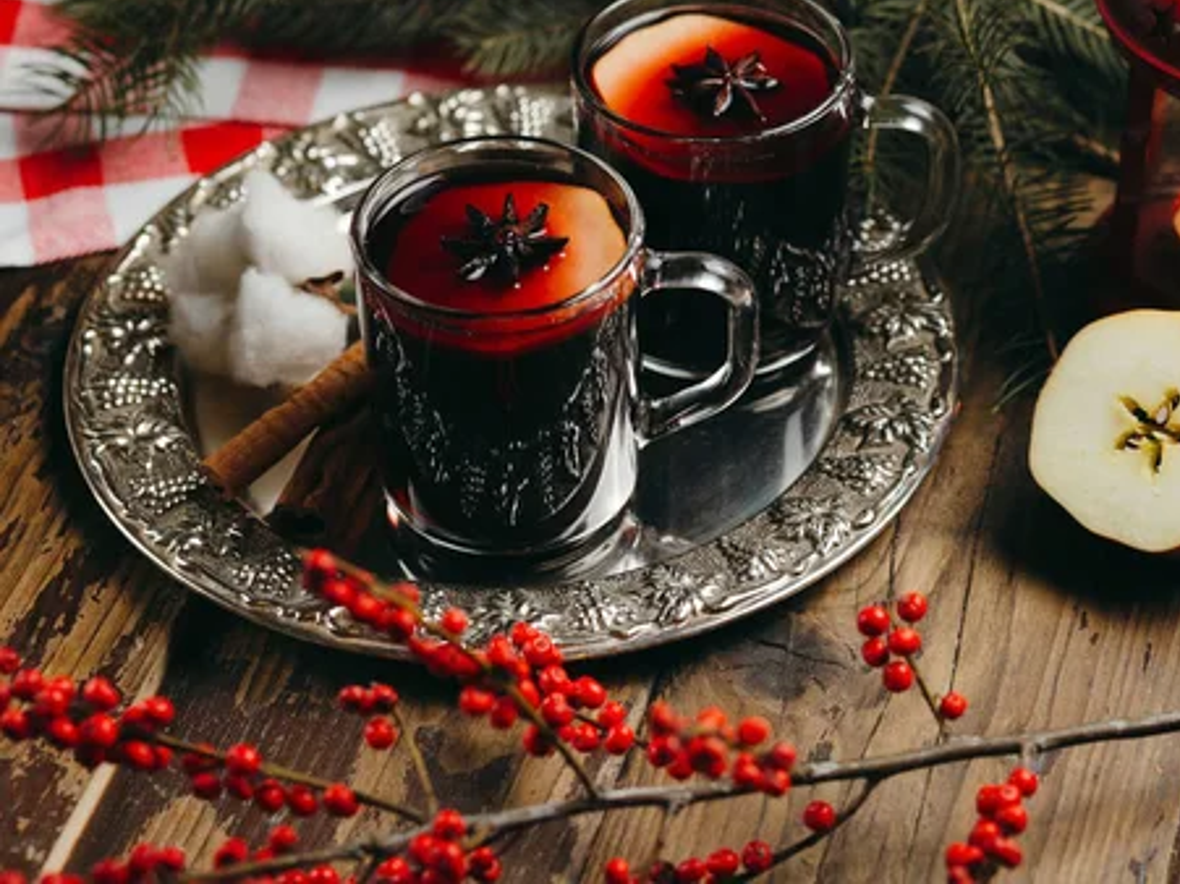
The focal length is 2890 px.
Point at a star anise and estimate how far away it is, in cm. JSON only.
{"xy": [503, 244], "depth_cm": 75.6}
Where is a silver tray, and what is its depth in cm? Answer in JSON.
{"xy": [694, 479], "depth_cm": 83.1}
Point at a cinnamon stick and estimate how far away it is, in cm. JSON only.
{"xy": [291, 422], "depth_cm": 81.7}
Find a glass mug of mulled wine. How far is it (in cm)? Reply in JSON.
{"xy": [519, 349], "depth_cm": 75.1}
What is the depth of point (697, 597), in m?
0.783
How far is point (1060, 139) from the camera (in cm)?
94.7
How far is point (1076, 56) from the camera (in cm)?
97.9
